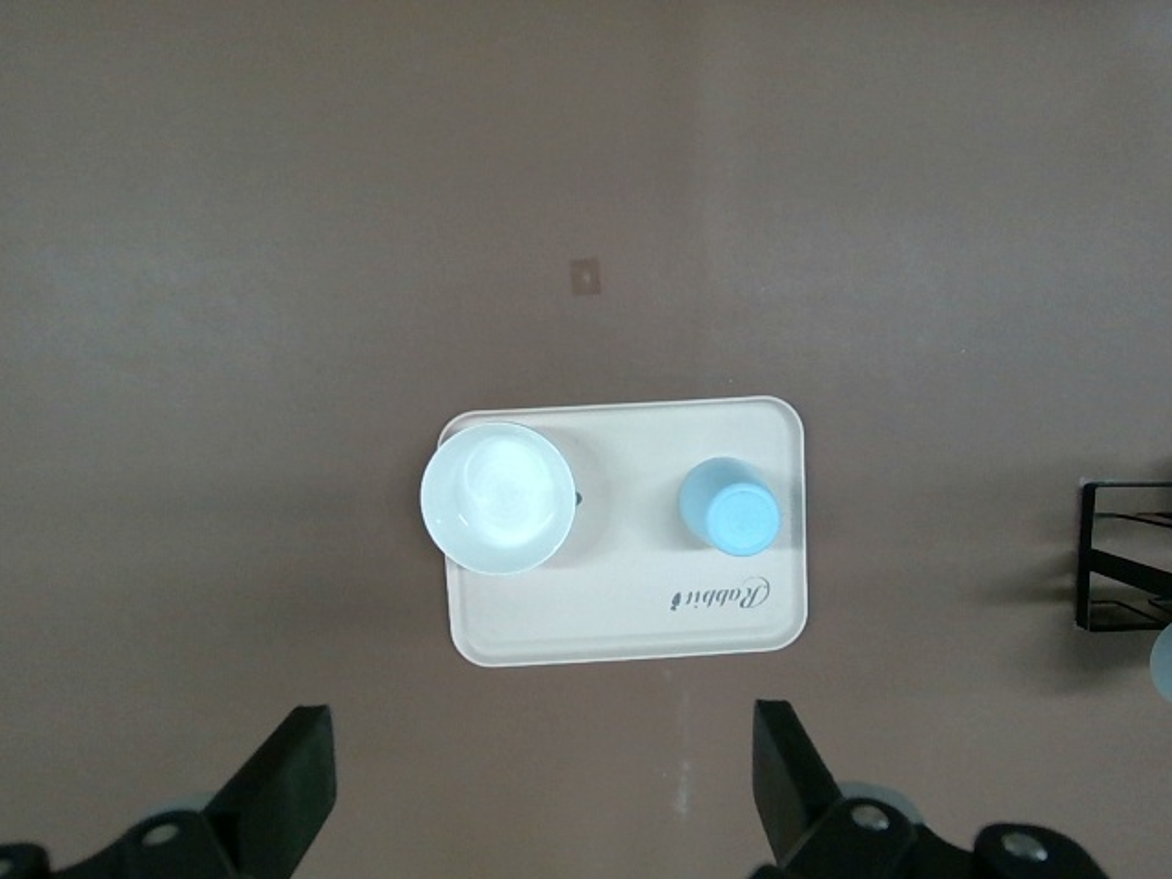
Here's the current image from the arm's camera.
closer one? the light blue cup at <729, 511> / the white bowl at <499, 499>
light blue cup
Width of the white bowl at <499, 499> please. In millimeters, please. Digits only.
120
